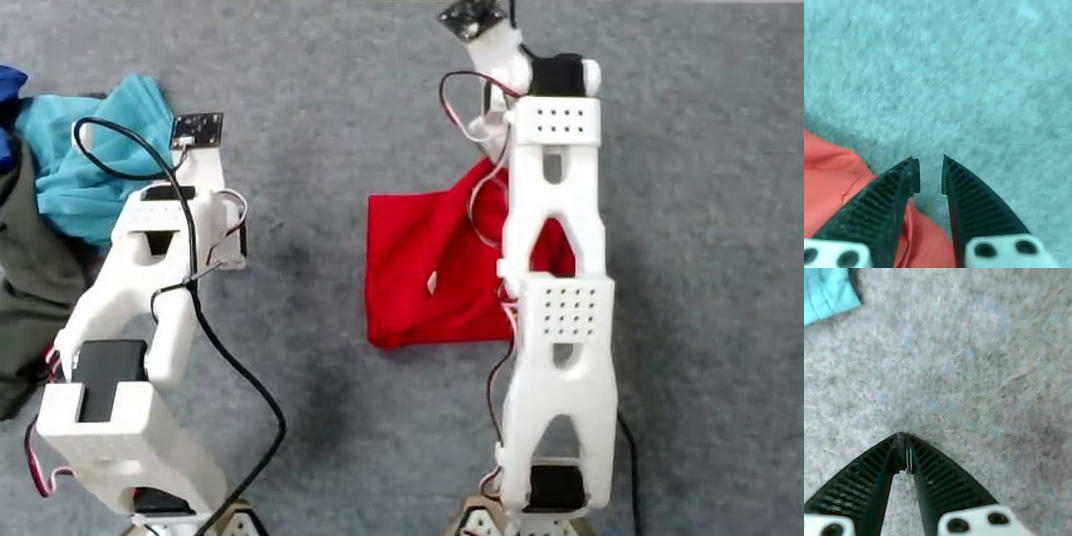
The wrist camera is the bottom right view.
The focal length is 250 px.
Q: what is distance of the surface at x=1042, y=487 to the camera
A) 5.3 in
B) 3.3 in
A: A
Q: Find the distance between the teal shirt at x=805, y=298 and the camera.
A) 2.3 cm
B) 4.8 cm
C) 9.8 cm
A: C
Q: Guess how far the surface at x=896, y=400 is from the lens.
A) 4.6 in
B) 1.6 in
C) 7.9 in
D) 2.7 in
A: A
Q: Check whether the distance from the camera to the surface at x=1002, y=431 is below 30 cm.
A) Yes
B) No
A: A
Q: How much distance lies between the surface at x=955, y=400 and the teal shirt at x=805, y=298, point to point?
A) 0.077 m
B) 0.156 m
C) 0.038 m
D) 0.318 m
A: A
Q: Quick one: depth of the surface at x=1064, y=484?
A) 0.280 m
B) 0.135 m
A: B
